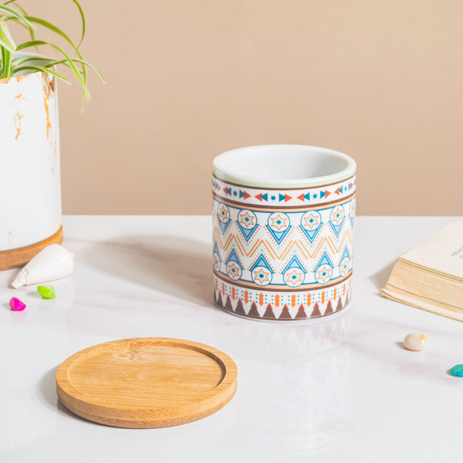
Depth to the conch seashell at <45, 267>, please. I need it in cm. 66.3 centimeters
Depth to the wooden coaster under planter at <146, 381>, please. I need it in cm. 53.2 centimeters
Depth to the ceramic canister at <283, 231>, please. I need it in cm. 58.9 centimeters
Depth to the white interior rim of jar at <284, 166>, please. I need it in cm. 65.3 centimeters
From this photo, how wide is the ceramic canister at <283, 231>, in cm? 7.5 centimeters
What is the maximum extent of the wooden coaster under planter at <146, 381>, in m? 0.086 meters
